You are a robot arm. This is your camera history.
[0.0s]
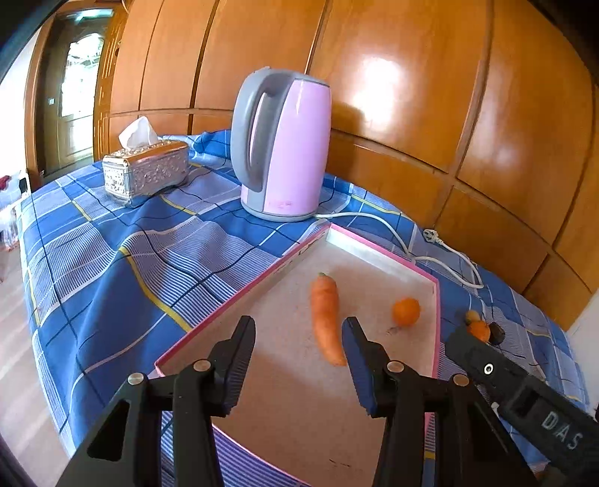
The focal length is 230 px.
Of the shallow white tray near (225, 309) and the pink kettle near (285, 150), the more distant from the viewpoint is the pink kettle.
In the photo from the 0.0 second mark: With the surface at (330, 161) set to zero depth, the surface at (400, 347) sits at -29.1 centimeters.
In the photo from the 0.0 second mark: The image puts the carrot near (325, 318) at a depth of 19.8 centimeters.
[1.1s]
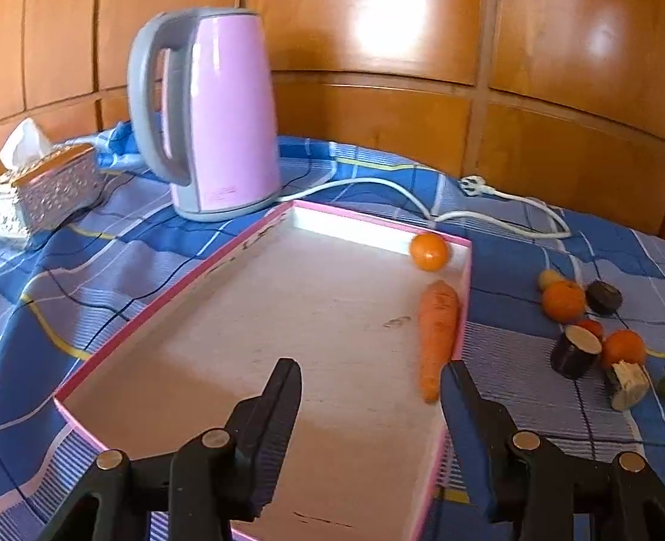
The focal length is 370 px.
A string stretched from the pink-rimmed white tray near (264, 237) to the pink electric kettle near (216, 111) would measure 14.8 centimeters.
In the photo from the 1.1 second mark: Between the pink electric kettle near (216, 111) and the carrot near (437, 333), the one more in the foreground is the carrot.
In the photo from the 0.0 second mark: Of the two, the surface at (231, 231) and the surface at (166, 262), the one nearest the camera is the surface at (166, 262).
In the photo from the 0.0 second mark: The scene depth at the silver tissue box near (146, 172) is 33.5 centimeters.
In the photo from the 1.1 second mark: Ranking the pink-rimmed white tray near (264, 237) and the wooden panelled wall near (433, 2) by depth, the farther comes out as the wooden panelled wall.
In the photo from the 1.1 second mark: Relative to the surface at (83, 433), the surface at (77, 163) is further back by 29.0 centimeters.
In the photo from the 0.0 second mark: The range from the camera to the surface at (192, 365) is 7.6 centimeters.
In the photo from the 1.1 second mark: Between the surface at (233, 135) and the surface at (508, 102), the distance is 38.8 centimeters.
